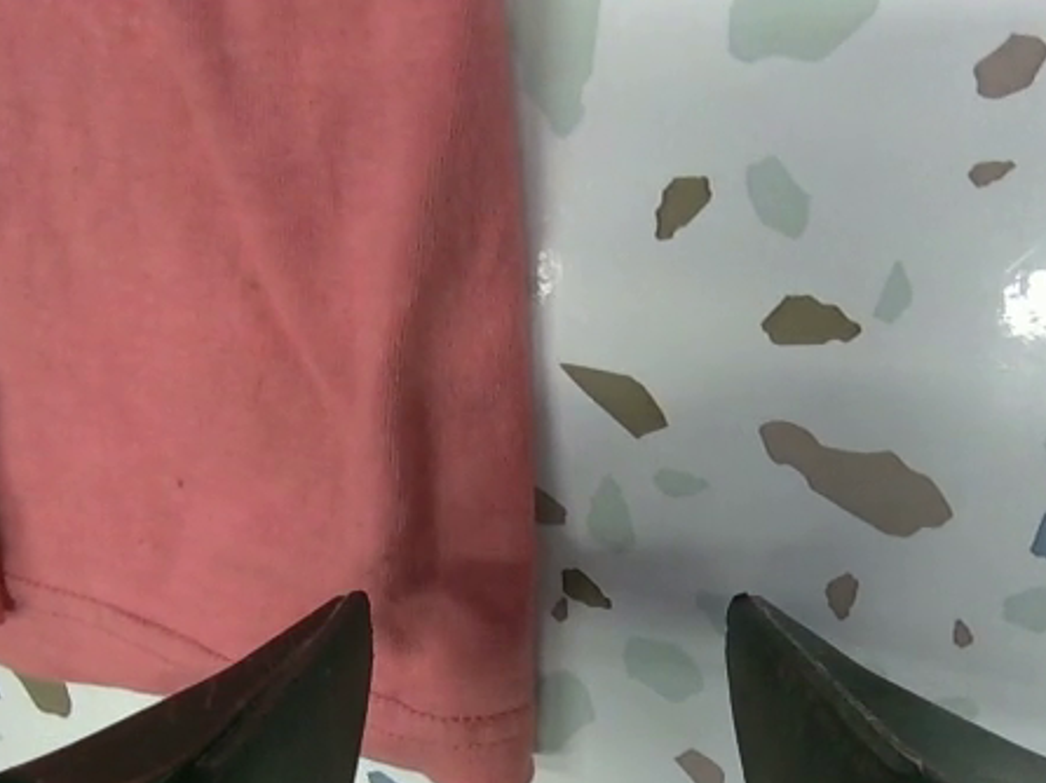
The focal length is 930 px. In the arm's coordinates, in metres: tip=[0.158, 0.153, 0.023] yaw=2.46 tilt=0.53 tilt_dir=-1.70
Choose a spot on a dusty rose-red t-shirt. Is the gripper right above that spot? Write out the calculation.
Dusty rose-red t-shirt: at (158, 371)
Where the gripper would land: (575, 571)
Gap right in the image ~ -0.075 m
Gap up in the image ~ 0.032 m
Image right, in the arm's axes = (cos(yaw), sin(yaw)) = (cos(2.46), sin(2.46)) = (-0.777, 0.630)
Image up, in the arm's axes = (-sin(yaw), cos(yaw)) = (-0.630, -0.777)
Move = gap right * image right + gap up * image up = -0.075 * (-0.777, 0.630) + 0.032 * (-0.630, -0.777) = (0.038, -0.072) m
Target = tip + move = (0.158, 0.153) + (0.038, -0.072) = (0.196, 0.081) m
Length of the move = sqrt(0.038**2 + (-0.072)**2) = 0.081 m
Lined up (within 0.02 m)? 0.081 >= 0.02, so no
